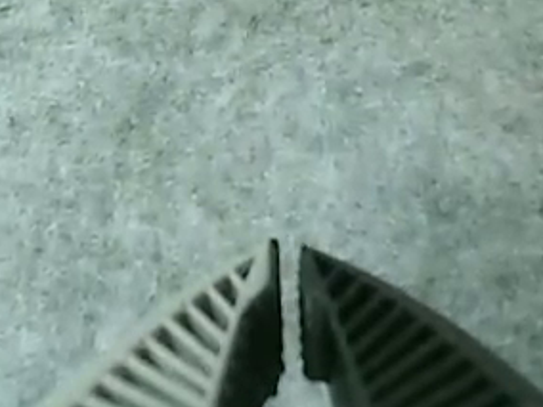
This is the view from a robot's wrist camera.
* **the surface at (350, 388) depth estimate:** 0.099 meters
* **depth at the surface at (329, 260):** 0.118 meters
* **depth of the surface at (10, 297):** 0.168 meters
* **greater camera distance (the surface at (480, 104), the surface at (436, 333)):** the surface at (480, 104)
* **the surface at (327, 203) range from camera:** 0.159 meters
* **the surface at (6, 130) z distance from camera:** 0.174 meters
